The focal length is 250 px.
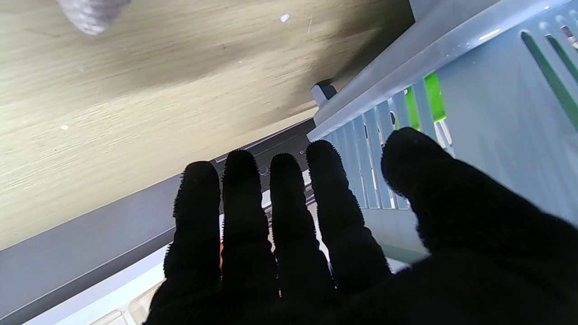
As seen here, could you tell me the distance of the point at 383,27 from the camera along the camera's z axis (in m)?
0.251

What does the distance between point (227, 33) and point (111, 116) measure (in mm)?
101

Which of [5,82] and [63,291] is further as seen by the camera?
[63,291]

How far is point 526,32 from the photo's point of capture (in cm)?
12.7

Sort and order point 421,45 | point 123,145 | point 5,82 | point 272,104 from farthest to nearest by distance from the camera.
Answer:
point 272,104, point 123,145, point 421,45, point 5,82

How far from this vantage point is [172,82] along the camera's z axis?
0.540 feet

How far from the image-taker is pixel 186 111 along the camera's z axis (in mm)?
220

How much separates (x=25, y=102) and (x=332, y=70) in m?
0.275

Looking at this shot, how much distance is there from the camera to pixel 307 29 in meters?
0.184

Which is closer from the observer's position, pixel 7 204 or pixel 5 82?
pixel 5 82

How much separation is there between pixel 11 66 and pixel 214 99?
0.134 meters

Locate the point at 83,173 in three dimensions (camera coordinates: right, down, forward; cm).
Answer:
(-20.7, 1.3, 24.4)

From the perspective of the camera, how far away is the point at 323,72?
29.6 cm

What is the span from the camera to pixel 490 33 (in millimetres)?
125

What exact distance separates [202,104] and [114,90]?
8.1 cm

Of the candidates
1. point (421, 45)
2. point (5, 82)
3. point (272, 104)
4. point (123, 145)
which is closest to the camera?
point (5, 82)

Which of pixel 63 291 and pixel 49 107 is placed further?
pixel 63 291

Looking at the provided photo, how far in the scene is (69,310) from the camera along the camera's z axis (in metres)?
0.410

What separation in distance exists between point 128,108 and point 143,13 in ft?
0.276

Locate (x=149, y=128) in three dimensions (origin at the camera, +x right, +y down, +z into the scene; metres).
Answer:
(-0.125, -0.028, 0.217)

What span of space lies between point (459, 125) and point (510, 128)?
0.024 meters

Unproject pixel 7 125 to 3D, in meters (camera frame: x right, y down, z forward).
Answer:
(-0.152, -0.019, 0.129)

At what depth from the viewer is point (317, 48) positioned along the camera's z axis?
22.4cm
